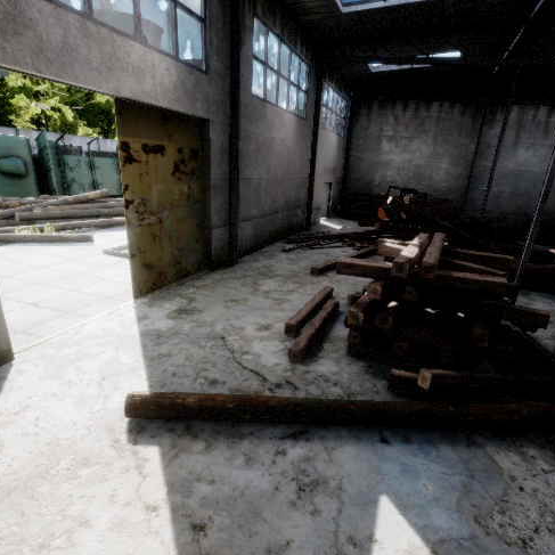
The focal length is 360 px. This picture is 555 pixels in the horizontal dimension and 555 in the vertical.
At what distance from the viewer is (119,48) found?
6.78 metres

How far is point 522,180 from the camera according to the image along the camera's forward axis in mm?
21512

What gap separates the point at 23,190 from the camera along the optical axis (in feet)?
60.0

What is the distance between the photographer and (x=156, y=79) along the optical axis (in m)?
7.69

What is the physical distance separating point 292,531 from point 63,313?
6.47 m

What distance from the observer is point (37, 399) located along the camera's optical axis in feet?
15.6

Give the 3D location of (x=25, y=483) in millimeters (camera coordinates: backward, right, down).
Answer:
(-3510, -2387, 1981)

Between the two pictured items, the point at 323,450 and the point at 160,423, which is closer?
the point at 323,450

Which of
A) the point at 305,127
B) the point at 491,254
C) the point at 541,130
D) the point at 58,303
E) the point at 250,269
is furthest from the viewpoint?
the point at 541,130

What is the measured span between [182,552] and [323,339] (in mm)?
4387

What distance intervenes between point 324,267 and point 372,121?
54.8ft

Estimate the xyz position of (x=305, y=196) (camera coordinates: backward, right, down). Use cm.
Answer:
(-1806, 146, -384)

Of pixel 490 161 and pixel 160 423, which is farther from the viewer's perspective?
pixel 490 161

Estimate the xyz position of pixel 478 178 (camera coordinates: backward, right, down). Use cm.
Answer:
(-2237, 1252, -608)

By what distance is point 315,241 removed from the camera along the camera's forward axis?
15654 mm

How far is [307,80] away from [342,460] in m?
15.9

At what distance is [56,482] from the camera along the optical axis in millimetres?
3527

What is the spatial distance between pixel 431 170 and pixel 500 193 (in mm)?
4445

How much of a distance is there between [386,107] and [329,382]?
74.1 ft

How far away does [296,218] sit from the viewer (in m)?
17.3

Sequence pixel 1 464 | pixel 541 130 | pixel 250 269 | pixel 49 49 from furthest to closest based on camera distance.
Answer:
pixel 541 130, pixel 250 269, pixel 49 49, pixel 1 464

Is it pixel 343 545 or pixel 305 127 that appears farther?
pixel 305 127

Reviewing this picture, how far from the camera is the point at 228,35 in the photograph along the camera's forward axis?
9853 mm
